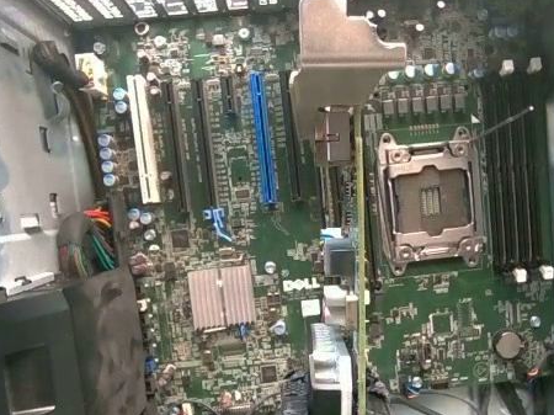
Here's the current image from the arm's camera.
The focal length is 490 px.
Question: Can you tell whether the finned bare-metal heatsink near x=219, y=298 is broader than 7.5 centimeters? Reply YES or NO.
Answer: NO

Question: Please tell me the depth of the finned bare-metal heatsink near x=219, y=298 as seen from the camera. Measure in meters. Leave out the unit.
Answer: 0.348

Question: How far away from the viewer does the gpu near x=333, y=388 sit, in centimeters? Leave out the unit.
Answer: 12.1

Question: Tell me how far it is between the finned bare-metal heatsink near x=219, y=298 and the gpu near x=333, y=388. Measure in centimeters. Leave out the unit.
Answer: 23.7

